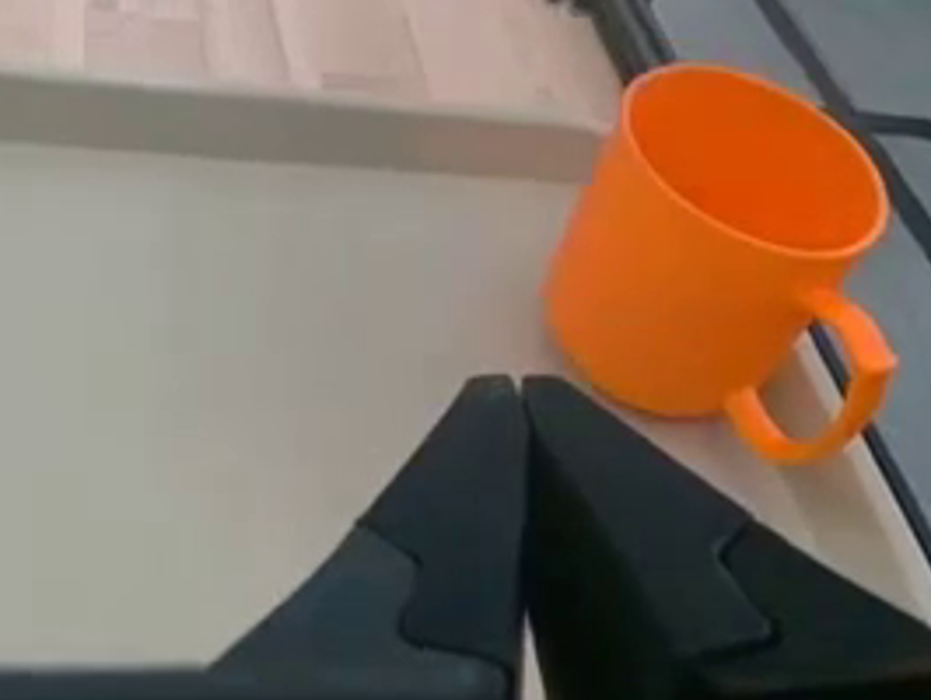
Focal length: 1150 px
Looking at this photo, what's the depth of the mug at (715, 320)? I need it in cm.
Measured from the camera, the mug at (715, 320) is 33.8 cm away.
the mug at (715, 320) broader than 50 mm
yes
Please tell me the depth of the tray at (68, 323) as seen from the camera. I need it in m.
The estimated depth of the tray at (68, 323) from the camera is 0.344 m.
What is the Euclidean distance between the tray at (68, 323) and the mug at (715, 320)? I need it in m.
The real-world distance between the tray at (68, 323) and the mug at (715, 320) is approximately 0.193 m.
